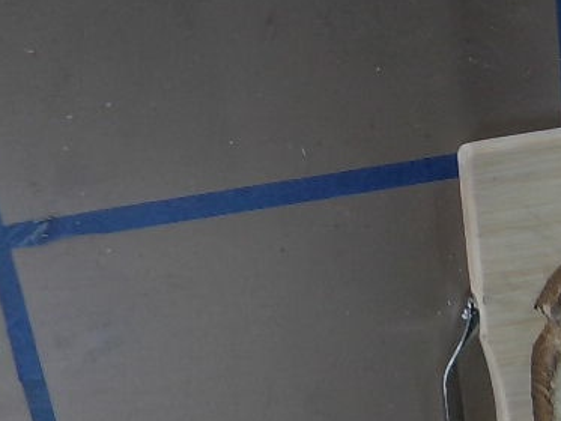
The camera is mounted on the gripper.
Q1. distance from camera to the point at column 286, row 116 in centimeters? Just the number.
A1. 27.5

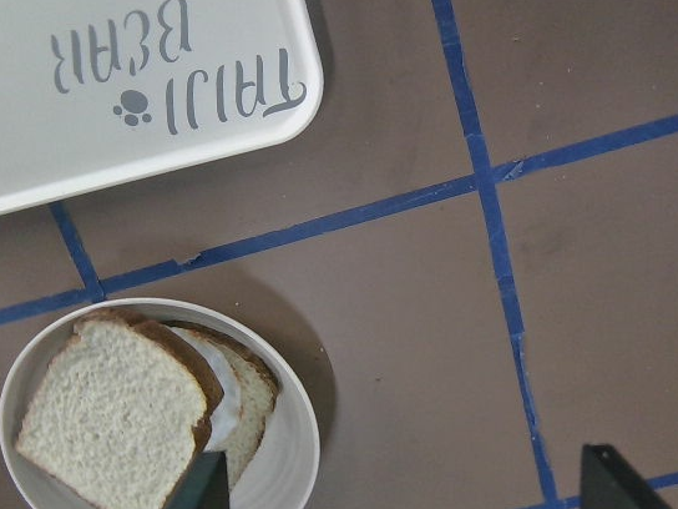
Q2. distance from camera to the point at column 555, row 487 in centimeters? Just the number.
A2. 39.5

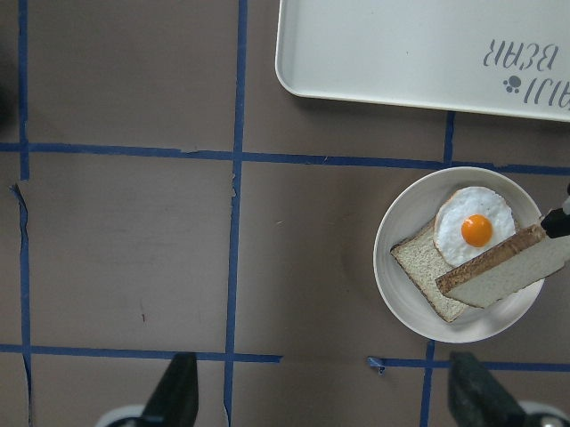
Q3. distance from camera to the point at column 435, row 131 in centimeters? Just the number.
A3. 47.4

